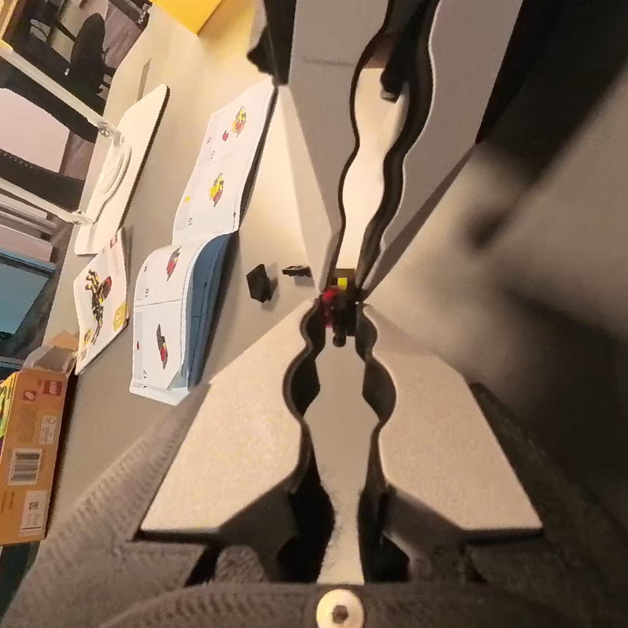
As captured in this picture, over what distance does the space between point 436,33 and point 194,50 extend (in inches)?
18.83

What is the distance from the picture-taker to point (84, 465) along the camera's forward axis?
362mm

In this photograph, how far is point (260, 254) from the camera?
0.895 ft

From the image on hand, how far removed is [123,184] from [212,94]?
178mm

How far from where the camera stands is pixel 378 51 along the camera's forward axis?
16.2cm

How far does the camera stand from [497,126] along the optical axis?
6.87 inches

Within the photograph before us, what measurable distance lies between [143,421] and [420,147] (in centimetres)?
28.4

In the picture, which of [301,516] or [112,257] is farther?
[112,257]

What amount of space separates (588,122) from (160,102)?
0.512 meters

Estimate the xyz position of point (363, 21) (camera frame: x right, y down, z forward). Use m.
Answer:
(0.015, -0.082, 0.119)

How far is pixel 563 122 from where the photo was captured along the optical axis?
0.504ft

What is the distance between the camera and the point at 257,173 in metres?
0.311

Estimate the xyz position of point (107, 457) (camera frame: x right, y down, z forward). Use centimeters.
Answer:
(-17.0, 12.1, 33.5)

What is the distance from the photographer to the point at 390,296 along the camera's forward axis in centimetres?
18.5

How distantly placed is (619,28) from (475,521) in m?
0.191

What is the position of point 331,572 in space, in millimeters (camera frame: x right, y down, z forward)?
(8, 110, 158)

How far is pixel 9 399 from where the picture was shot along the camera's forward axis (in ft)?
1.308

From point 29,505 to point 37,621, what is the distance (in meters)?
0.412

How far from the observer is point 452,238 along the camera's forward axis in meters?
0.172
